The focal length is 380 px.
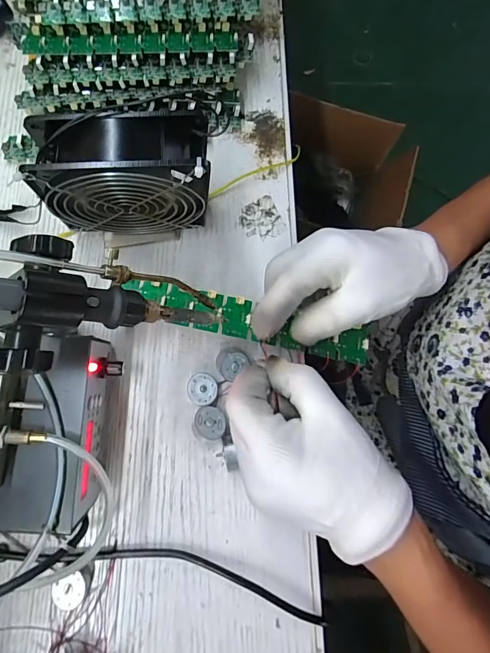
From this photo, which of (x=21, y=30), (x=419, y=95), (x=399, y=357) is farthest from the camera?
(x=419, y=95)

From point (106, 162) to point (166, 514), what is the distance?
25.5cm

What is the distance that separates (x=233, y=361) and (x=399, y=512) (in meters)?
0.130

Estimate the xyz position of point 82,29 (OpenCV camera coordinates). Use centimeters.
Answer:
(-14.6, -26.9, 27.6)

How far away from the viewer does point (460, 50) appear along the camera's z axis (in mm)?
1239

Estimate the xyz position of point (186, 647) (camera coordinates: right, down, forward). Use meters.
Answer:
(-0.046, 0.203, 0.310)

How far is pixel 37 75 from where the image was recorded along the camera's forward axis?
0.283 meters

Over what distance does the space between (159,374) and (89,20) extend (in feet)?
1.037

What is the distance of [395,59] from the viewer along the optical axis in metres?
1.182

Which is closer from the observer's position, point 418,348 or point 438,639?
point 438,639

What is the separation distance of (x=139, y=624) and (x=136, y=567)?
31 mm

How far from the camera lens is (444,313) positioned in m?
0.310

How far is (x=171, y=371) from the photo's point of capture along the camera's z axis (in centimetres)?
32.4

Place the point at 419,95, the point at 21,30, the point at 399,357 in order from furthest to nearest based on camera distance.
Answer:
the point at 419,95 → the point at 399,357 → the point at 21,30

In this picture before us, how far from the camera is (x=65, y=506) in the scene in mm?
248

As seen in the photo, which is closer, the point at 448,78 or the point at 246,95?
the point at 246,95

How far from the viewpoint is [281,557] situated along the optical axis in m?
0.327

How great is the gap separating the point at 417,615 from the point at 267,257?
0.241 m

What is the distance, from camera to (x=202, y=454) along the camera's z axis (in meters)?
0.322

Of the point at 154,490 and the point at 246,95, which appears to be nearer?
the point at 154,490

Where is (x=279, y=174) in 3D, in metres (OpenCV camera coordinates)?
(0.031, -0.147, 0.350)

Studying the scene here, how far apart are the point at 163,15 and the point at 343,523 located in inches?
15.65

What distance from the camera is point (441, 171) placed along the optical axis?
1.274 m
